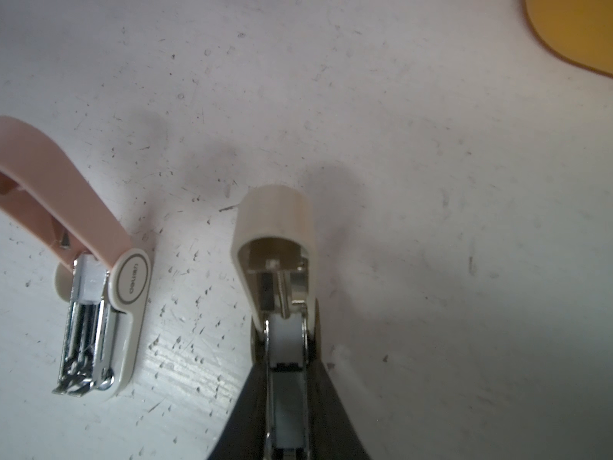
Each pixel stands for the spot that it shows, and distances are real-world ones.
Operator: How far is the spot at (430, 52) located from the spot at (466, 174)? A rough figure will do.
Robot: Roughly 3 inches.
Operator: Where along the depth axis is the spot at (65, 176), counting from the camera? A rough figure will do.
Robot: The depth is 3 inches.
Operator: Give me the depth of the spot at (155, 18). A rough figure will do.
Robot: It's 6 inches away.
Operator: Give me the depth of the spot at (126, 51). A rough figure will do.
Robot: Its depth is about 6 inches.
Operator: What's the depth to the spot at (405, 253)? A rough figure will do.
Robot: I'd say 5 inches.
Operator: Let me check the distance from the spot at (126, 51) to the spot at (155, 18). A rough figure will do.
Robot: It comes to 1 inch.
Operator: In this picture, how far from the camera is the spot at (395, 292)? A rough figure will do.
Robot: Looks like 5 inches.
Operator: please estimate depth for the spot at (430, 52)
A rough figure will do.
Robot: It's 6 inches away.
